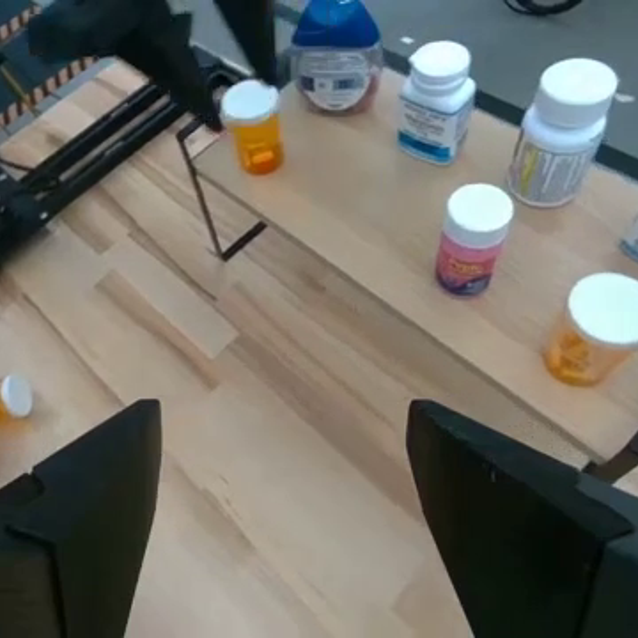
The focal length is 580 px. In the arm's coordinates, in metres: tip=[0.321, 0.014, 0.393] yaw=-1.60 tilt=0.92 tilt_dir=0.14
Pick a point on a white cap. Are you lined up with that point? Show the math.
White cap: pixel (578, 87)
Going straight down, the gripper lands at: (364, 606)
Offset right in the picture ≈ 0.166 m
Offset up in the picture ≈ 0.261 m
Picture right, in the arm's axes = (cos(yaw), sin(yaw)) = (cos(-1.60), sin(-1.60)) = (-0.029, -1.000)
Picture up, in the arm's axes = (-sin(yaw), cos(yaw)) = (1.000, -0.029)
Move = offset right × picture right + offset up × picture up = 0.166 × (-0.029, -1.000) + 0.261 × (1.000, -0.029) = (0.256, -0.174) m
Goal = tip + move = (0.321, 0.014) + (0.256, -0.174) = (0.577, -0.160) m
Length of the move = √(0.256² + (-0.174)²) = 0.310 m
Lined up (within 0.02 m)? 0.310 ≥ 0.02, so no
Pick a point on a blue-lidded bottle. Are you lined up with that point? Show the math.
Blue-lidded bottle: pixel (337, 50)
Going straight down, the gripper lands at: (364, 606)
Offset right in the picture ≈ 0.030 m, ignoring height (the point only appears left of the landing spot because of the viewpoint)
Offset up in the picture ≈ 0.381 m
Picture right, in the arm's axes = (cos(yaw), sin(yaw)) = (cos(-1.60), sin(-1.60)) = (-0.029, -1.000)
Picture up, in the arm's axes = (-sin(yaw), cos(yaw)) = (1.000, -0.029)
Move = offset right × picture right + offset up × picture up = 0.030 × (-0.029, -1.000) + 0.381 × (1.000, -0.029) = (0.380, -0.041) m
Goal = tip + move = (0.321, 0.014) + (0.380, -0.041) = (0.701, -0.027) m
Length of the move = √(0.380² + (-0.041)²) = 0.382 m
Lined up (within 0.02 m)? 0.382 ≥ 0.02, so no
